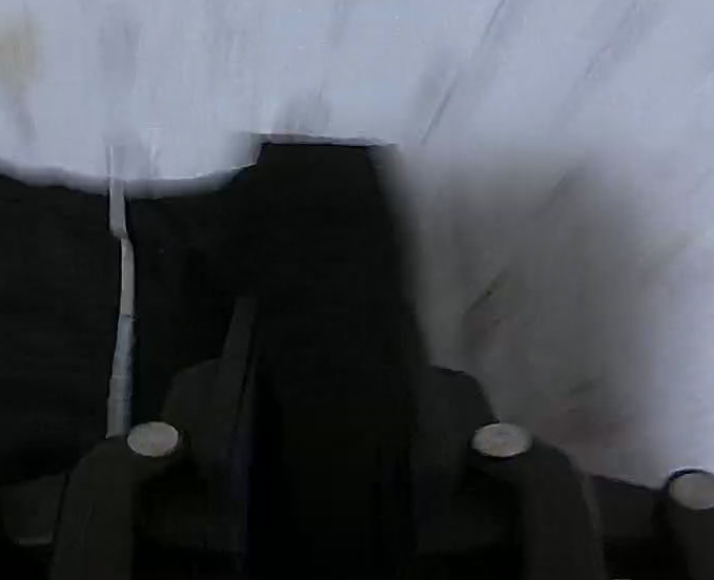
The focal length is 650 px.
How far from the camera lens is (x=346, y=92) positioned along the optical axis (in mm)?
161

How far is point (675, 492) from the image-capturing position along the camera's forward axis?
0.074 metres

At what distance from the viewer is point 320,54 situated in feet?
0.538

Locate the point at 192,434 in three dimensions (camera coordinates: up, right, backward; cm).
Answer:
(-2.1, -2.3, -9.0)

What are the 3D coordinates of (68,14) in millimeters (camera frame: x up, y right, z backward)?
(80, -87, -168)

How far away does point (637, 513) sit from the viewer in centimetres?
7.6

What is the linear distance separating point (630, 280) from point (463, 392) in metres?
0.071

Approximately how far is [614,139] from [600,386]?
64 mm

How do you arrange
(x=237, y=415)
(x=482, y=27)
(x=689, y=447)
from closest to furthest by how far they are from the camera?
1. (x=237, y=415)
2. (x=689, y=447)
3. (x=482, y=27)

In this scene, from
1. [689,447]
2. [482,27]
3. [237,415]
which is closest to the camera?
[237,415]

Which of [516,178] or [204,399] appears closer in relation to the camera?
[204,399]

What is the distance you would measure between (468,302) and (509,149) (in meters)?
0.041

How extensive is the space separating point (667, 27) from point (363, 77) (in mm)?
94

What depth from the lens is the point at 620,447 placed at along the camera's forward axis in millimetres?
137

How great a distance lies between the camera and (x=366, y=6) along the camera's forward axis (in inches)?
6.61

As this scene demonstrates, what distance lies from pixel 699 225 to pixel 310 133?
103 mm

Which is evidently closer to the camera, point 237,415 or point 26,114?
point 237,415

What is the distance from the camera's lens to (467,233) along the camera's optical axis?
0.496 feet

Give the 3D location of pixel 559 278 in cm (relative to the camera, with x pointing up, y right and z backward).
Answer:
(0.1, 4.7, -14.8)

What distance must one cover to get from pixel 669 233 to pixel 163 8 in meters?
0.152

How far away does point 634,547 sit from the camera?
74mm

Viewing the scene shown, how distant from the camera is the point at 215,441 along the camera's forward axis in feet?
0.287

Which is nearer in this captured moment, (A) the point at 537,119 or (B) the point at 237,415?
(B) the point at 237,415
